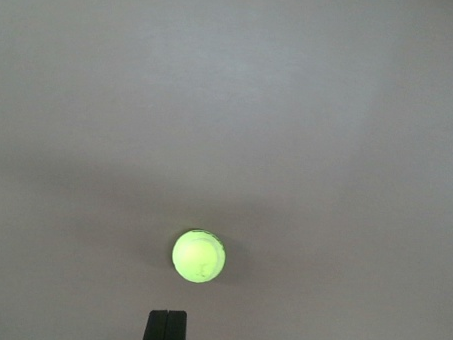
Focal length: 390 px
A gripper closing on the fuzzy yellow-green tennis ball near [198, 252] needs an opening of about 6.4 cm.
